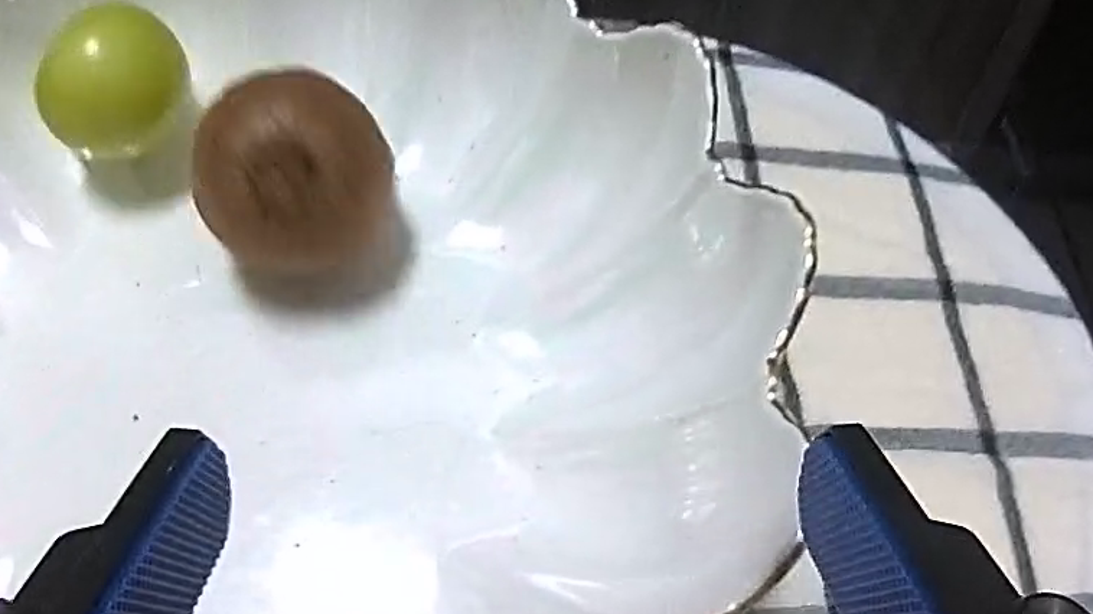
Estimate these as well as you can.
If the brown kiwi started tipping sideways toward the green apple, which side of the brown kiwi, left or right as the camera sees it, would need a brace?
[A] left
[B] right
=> [A] left
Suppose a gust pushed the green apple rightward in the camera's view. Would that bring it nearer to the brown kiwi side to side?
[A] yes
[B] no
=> [A] yes
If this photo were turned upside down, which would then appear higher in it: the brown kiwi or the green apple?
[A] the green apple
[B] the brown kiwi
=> [B] the brown kiwi
